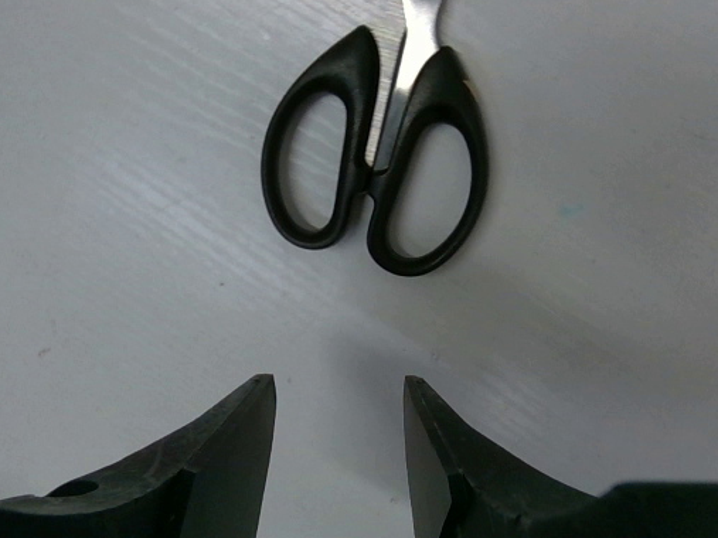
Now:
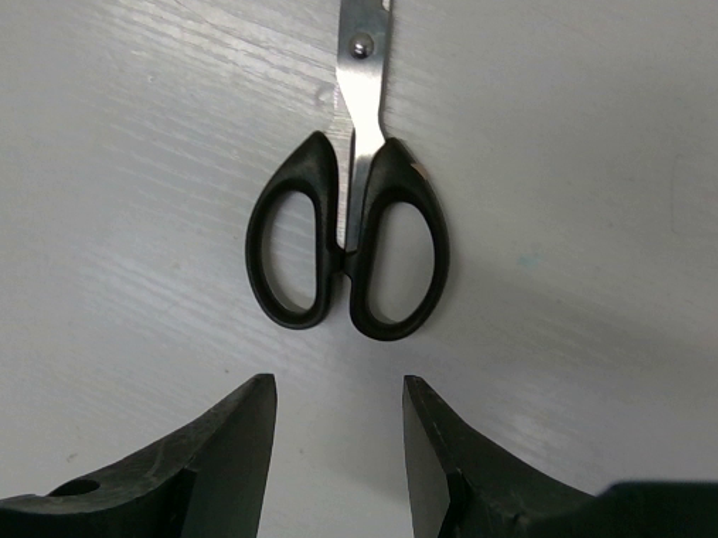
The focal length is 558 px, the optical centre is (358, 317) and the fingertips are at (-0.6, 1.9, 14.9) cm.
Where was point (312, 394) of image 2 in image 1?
[311, 321]
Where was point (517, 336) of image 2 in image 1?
[541, 292]
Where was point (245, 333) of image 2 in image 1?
[248, 245]
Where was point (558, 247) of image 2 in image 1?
[606, 200]
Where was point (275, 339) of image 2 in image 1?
[280, 256]
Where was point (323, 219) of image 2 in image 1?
[355, 129]
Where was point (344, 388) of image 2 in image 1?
[348, 322]
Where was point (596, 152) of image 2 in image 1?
[671, 99]
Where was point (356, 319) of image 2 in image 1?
[372, 248]
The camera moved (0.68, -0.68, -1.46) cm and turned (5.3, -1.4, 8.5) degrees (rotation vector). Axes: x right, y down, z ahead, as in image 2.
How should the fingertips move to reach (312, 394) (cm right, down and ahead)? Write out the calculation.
In image 1: (311, 321)
Lens distortion: small
With the camera's turn undone = (311, 321) rotated by (-5.3, 1.4, -8.5) degrees = (329, 379)
Disparity in x = 329 − 312 = 17 px
Pixels from centre = 329 − 358 = -29 px
Depth = (focal length × move right − pixels from centre × move ahead) ÷ disparity = (558 × 0.68 − (-29) × (-1.46)) ÷ 17 = (379.44 − 42.34) ÷ 17 = 337.1 ÷ 17 = 19.8 cm
Right of the camera = (x − centre x) × depth ÷ focal length = (312 − 358) × 19.8 ÷ 558 = -1.6 cm
Down from the camera = (y − centre y) × depth ÷ focal length = (394 − 317) × 19.8 ÷ 558 = 2.7 cm
From the fingertips = (right, down, depth) − fingertips = (-1.6, 2.7, 19.8) − (-0.6, 1.9, 14.9) = (-1.0, 0.8, 4.9) cm
Between the fingers? no
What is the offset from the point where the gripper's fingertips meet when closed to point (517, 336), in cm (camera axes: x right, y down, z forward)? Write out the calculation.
In image 1: (541, 292)
Lens distortion: small
With the camera's turn undone = (541, 292) rotated by (-5.3, 1.4, -8.5) degrees = (554, 315)
Disparity in x = 554 − 517 = 37 px
Pixels from centre = 554 − 358 = 196 px
Depth = (focal length × move right − pixels from centre × move ahead) ÷ disparity = (558 × 0.68 − 196 × (-1.46)) ÷ 37 = (379.44 − (-286.16)) ÷ 37 = 665.6 ÷ 37 = 18.0 cm
Right of the camera = (x − centre x) × depth ÷ focal length = (517 − 358) × 18.0 ÷ 558 = 5.1 cm
Down from the camera = (y − centre y) × depth ÷ focal length = (336 − 317) × 18.0 ÷ 558 = 0.6 cm
From the fingertips = (right, down, depth) − fingertips = (5.1, 0.6, 18.0) − (-0.6, 1.9, 14.9) = (5.7, -1.3, 3.1) cm
Between the fingers? no
